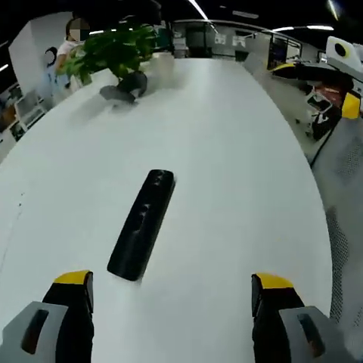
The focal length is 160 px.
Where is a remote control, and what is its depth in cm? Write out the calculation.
Location: (142, 224)
Opposite edges: (127, 218), (159, 229)
Apparent size = √((159 − 127)² + (229 − 218)²) = 34 px
Real size ≈ 4.1 cm
Depth = focal length × real size ÷ apparent size = 160 × 4.1 ÷ 34 = 19.3 cm
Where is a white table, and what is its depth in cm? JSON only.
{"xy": [227, 151], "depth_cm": 25.9}
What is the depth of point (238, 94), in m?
0.421
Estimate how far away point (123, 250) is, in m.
0.165
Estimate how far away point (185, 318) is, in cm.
13.0
